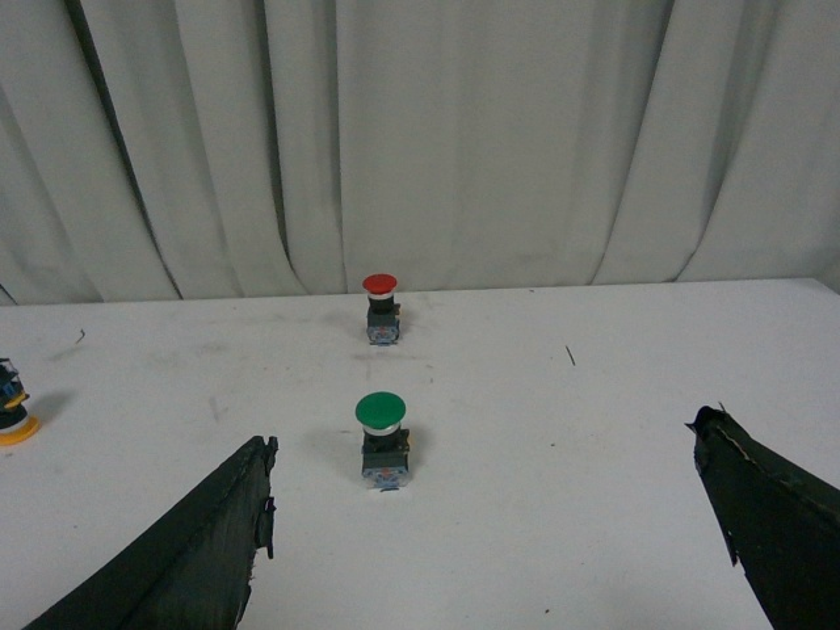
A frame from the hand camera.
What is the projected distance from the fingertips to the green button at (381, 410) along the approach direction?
Roughly 23.5 cm.

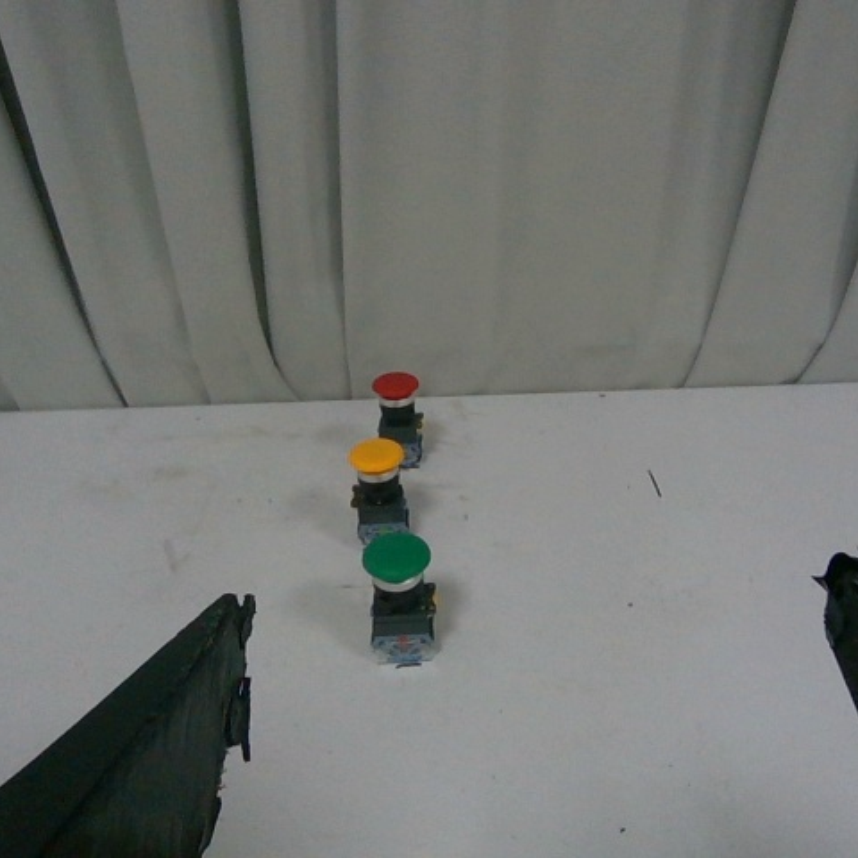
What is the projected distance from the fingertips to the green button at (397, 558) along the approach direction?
Roughly 23.3 cm.

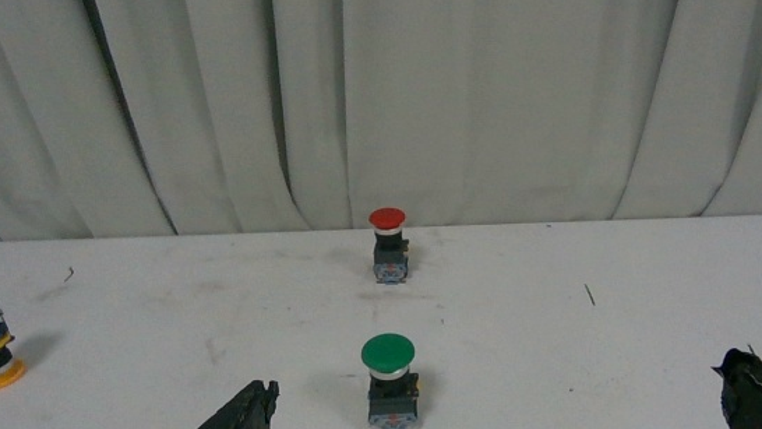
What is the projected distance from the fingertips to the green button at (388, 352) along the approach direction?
Roughly 23.5 cm.

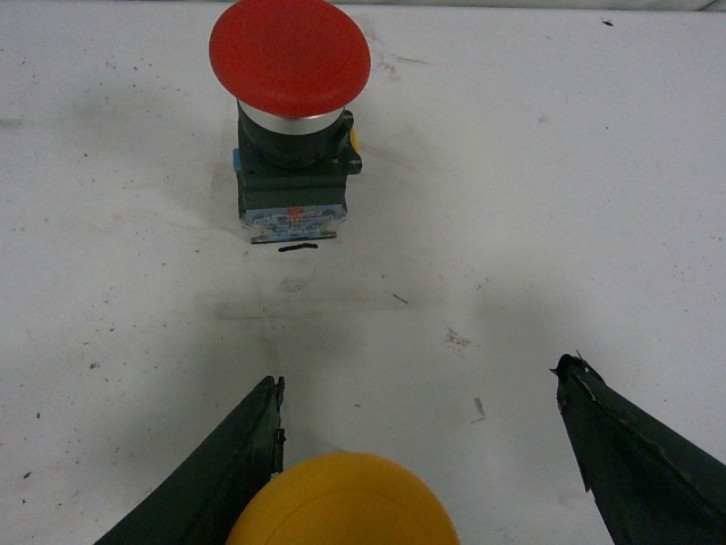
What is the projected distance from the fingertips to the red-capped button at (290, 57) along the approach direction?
Roughly 4.3 cm.

